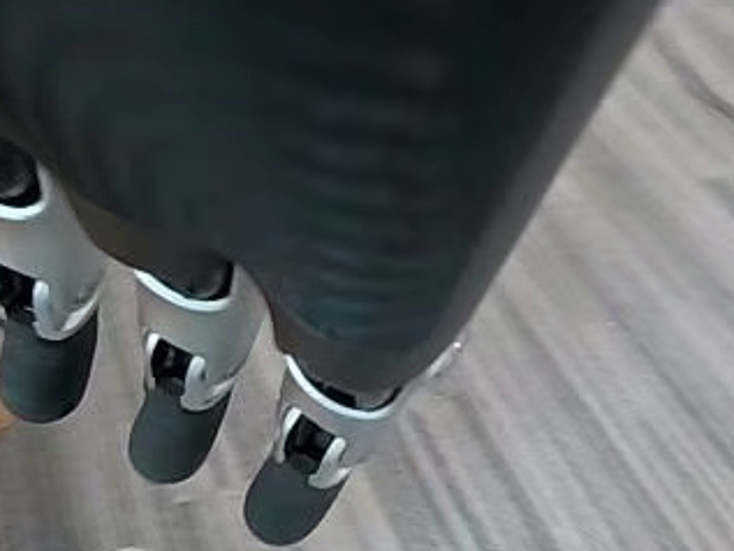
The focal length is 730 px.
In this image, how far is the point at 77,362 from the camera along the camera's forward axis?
0.147 meters

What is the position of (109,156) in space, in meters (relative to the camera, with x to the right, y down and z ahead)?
(-0.020, -0.009, 0.063)

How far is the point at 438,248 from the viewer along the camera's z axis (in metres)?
0.061

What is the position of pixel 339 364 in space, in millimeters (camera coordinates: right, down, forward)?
(-3, 8, 69)

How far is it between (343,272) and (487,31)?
2.2 centimetres

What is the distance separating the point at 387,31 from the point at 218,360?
0.257 feet

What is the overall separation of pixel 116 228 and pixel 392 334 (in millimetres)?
25

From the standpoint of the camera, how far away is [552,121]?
56 millimetres

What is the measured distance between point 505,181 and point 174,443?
0.104m

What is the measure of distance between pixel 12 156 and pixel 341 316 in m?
0.035

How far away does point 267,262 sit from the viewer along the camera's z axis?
6.3 centimetres

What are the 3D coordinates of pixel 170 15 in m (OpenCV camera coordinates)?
(-0.013, -0.017, 0.054)

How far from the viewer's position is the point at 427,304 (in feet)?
0.215

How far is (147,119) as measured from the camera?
60mm

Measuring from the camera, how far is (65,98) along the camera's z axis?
0.061 m

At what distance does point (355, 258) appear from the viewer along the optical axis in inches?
2.38

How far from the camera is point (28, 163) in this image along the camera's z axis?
77mm

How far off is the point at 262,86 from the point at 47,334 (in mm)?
95
